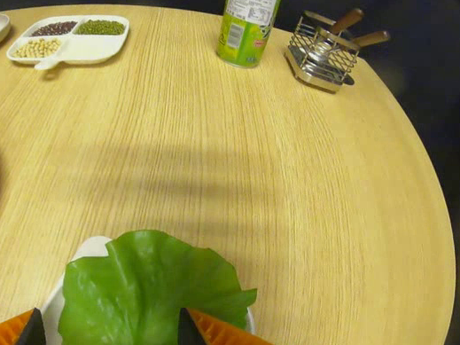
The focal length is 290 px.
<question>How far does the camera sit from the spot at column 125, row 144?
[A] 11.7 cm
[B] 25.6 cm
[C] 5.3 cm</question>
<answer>B</answer>
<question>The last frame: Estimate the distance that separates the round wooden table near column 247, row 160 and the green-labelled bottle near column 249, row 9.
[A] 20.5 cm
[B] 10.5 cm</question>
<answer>A</answer>
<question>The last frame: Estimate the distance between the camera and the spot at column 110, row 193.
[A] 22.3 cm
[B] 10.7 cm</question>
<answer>A</answer>
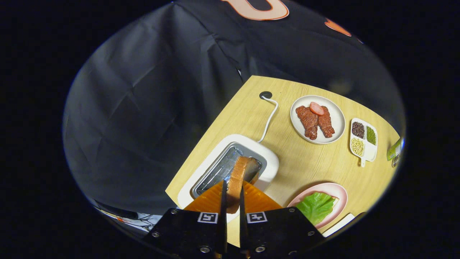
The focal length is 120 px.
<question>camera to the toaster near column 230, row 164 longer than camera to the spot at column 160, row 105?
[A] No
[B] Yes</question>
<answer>A</answer>
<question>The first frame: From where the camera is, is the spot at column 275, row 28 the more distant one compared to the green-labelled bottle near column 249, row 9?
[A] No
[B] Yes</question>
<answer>B</answer>
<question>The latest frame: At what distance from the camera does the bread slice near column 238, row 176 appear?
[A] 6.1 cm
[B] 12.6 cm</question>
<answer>B</answer>
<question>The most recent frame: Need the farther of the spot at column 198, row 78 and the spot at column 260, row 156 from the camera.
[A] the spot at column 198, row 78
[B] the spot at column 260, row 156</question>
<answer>A</answer>
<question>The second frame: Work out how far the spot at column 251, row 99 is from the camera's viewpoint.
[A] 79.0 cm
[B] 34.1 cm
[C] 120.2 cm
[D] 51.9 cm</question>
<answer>D</answer>
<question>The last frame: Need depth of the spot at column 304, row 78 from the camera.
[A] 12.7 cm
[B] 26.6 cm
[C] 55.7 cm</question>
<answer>C</answer>
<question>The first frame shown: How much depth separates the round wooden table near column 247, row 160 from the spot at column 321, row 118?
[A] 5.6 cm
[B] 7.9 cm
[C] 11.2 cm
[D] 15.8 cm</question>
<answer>B</answer>
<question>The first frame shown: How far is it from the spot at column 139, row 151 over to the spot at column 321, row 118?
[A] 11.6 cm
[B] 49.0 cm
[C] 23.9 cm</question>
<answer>C</answer>
